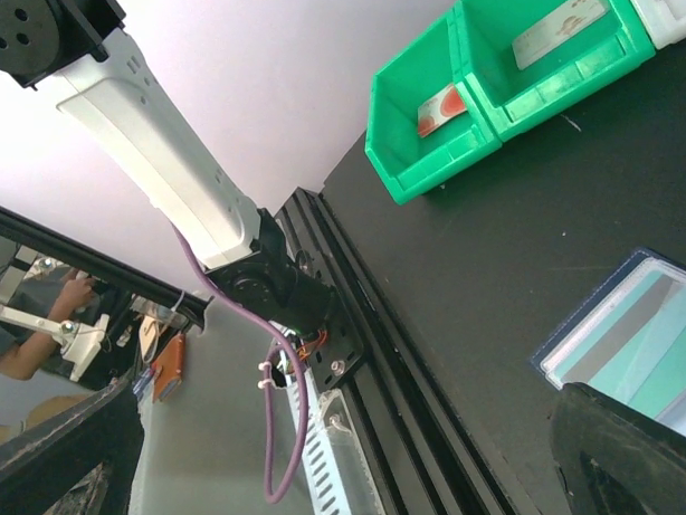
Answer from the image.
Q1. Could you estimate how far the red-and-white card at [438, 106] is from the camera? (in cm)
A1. 51.5 cm

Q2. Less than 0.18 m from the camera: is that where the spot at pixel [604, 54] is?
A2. nope

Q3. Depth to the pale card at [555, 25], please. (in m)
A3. 0.435 m

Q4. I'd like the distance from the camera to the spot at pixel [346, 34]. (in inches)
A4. 25.6 in

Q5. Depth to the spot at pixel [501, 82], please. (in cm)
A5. 42.0 cm

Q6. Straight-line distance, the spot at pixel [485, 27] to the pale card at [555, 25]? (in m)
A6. 0.067 m

